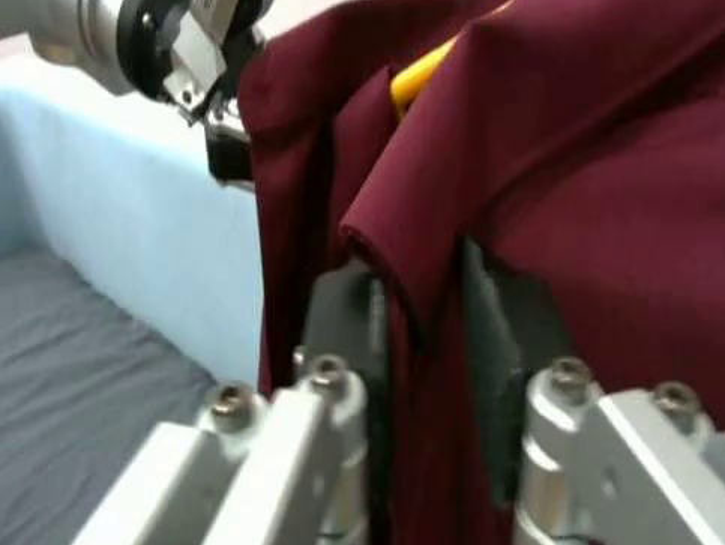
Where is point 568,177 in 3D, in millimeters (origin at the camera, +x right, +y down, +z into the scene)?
(57, -20, 134)

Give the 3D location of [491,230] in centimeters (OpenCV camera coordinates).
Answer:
(3.5, -0.9, 13.1)

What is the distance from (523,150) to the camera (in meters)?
0.131

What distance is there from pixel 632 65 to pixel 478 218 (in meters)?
0.054

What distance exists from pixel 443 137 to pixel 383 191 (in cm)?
1.8

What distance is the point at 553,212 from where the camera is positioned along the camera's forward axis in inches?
5.23

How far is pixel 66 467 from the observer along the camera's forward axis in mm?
730

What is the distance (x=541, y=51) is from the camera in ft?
0.416

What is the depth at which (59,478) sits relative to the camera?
28.47 inches

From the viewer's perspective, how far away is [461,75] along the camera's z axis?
0.121 m

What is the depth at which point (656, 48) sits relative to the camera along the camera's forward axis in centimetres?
13.1

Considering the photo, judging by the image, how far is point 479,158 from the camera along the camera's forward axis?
0.412 ft

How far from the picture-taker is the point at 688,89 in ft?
0.438

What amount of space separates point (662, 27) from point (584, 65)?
0.075ft

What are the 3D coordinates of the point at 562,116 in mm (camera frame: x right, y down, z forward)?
(55, -32, 132)
